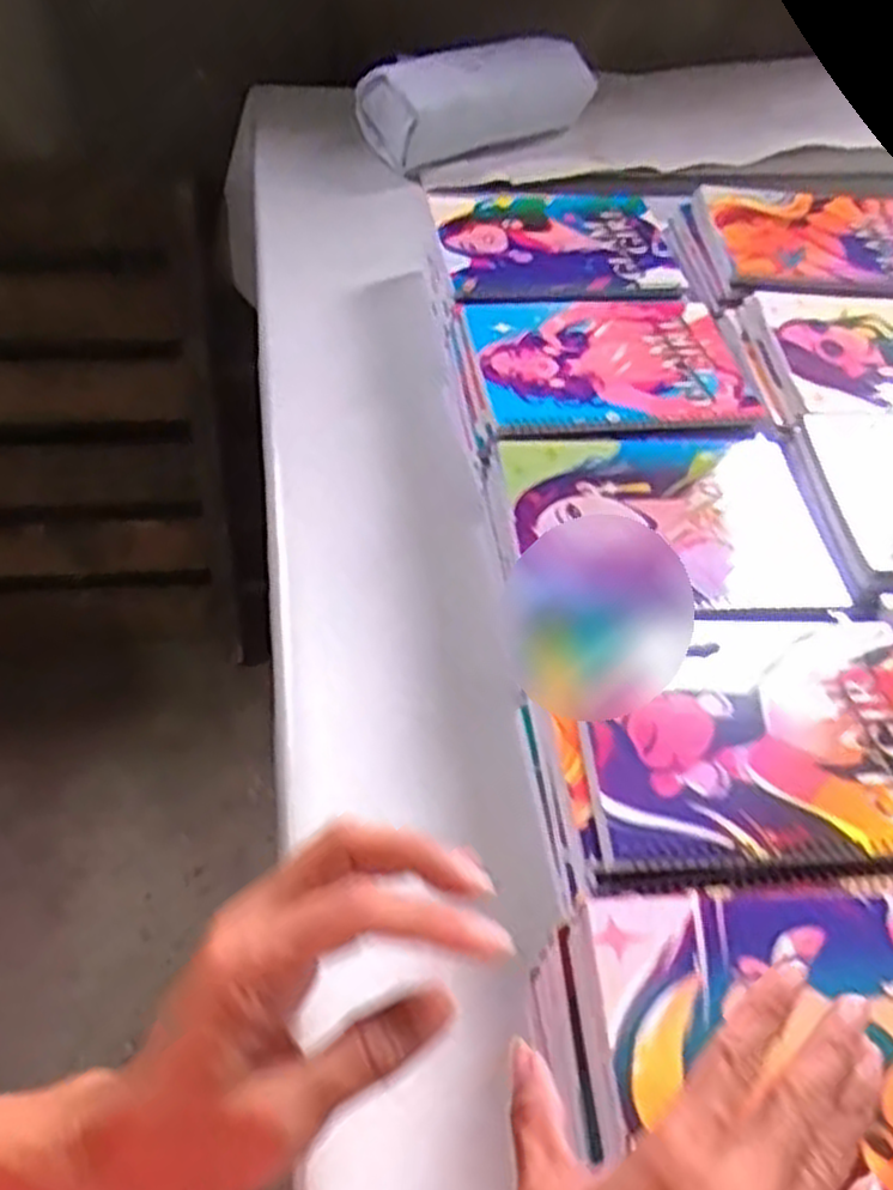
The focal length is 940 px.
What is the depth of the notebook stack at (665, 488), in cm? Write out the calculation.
Endpoints: (514, 532), (814, 521)
True size: about 19.7 cm
Apparent size = sqrt((814 - 514)^2 + (532 - 521)^2) = 300 px
Distance from the camera = focal length * true size / apparent size = 940 * 19.7 / 300 = 61.7 cm
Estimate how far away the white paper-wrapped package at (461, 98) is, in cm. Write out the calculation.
Endpoints: (360, 130), (588, 66)
True size: about 25.9 cm
Apparent size = sqrt((588 - 360)^2 + (130 - 66)^2) = 237 px
Distance from the camera = focal length * true size / apparent size = 940 * 25.9 / 237 = 102.7 cm
